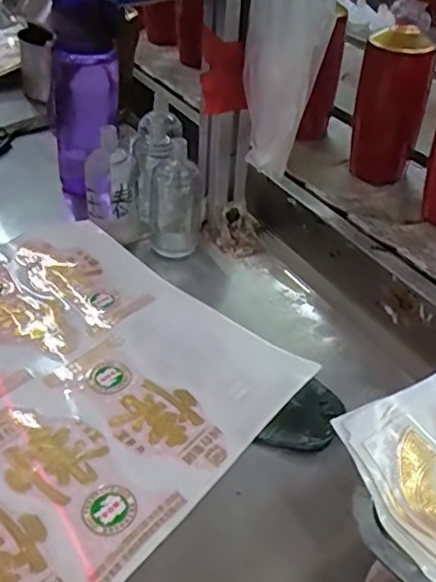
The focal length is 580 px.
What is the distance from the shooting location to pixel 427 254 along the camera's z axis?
59.4 cm

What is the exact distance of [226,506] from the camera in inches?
15.59

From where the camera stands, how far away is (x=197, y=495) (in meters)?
0.40

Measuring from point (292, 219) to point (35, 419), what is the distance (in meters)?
0.36

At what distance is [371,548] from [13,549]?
0.21m

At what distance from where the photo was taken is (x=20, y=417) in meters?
0.44

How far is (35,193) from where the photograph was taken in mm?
1619

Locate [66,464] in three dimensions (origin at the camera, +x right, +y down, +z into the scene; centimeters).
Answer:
(-10.4, 11.9, 41.2)

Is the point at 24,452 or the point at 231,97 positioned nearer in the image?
the point at 24,452

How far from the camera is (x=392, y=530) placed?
1.063 ft

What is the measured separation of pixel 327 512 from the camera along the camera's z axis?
0.39m

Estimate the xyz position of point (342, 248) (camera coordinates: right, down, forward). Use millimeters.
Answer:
(132, -45, 602)

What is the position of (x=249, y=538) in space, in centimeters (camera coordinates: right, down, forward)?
(2.0, 15.6, 37.8)

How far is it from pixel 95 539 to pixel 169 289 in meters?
0.25

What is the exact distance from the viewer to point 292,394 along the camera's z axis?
18.53 inches

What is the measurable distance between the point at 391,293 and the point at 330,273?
0.09 metres

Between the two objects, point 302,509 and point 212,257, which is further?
point 212,257

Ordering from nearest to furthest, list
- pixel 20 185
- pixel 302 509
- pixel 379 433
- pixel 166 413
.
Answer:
1. pixel 379 433
2. pixel 302 509
3. pixel 166 413
4. pixel 20 185

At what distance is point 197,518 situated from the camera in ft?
1.27

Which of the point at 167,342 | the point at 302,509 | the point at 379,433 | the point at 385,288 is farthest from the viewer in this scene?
the point at 385,288

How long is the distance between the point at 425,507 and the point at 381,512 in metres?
0.03

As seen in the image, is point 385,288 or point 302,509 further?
point 385,288

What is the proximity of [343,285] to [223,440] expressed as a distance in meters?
0.25
